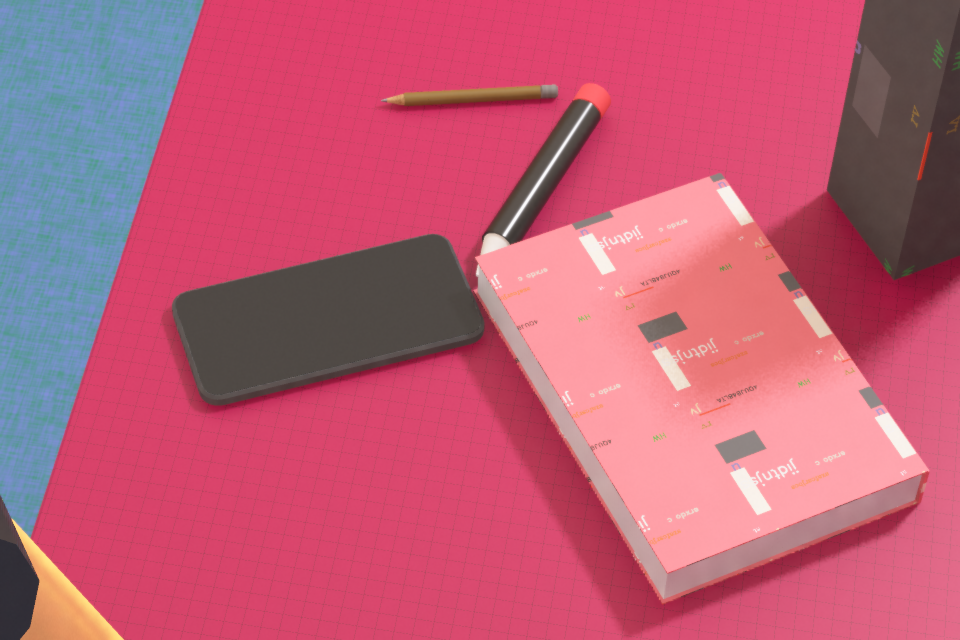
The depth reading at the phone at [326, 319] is 4.5 ft.
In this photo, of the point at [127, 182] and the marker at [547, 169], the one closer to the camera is the marker at [547, 169].
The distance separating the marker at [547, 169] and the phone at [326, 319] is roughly 0.5 ft.
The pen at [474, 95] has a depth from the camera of 4.8 ft.
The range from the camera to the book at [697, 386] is 4.4 ft.
